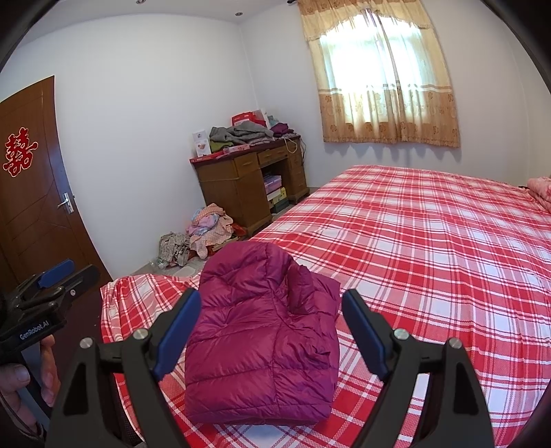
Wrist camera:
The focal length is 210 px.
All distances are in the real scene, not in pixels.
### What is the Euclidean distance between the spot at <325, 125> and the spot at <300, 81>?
0.6 metres.

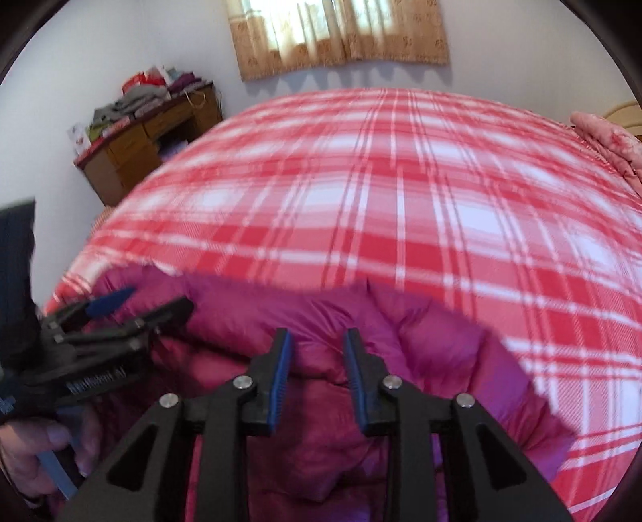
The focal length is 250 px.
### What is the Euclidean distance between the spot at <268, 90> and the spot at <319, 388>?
2.0 metres.

